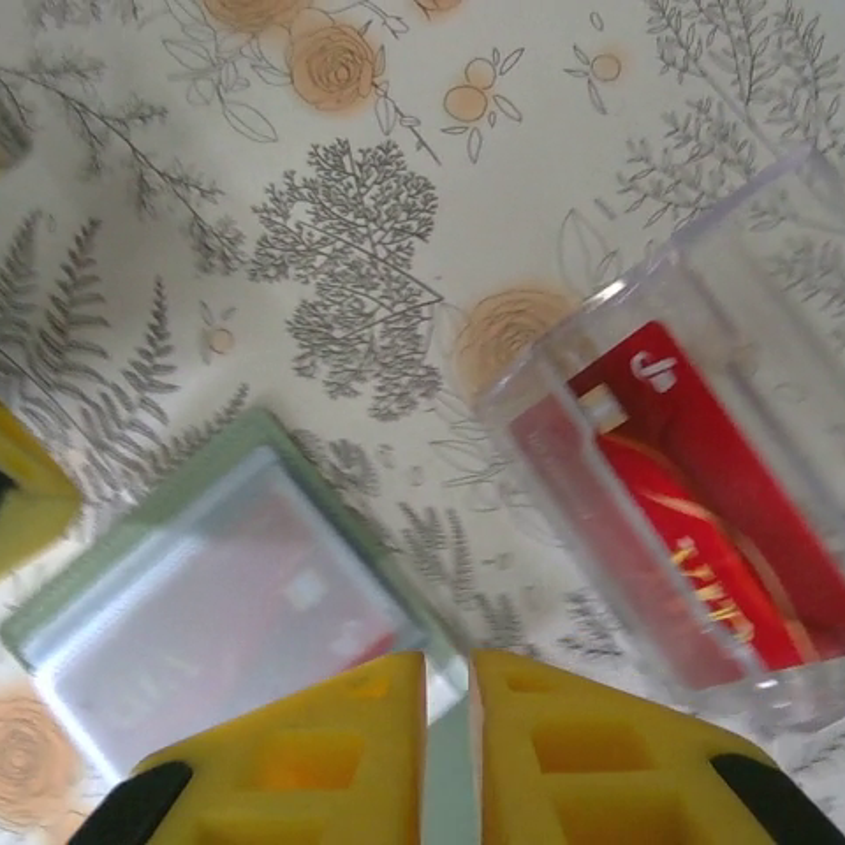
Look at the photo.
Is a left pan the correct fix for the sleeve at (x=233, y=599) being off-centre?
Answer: Yes.
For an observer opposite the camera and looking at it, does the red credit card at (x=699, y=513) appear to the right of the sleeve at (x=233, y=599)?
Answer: No.
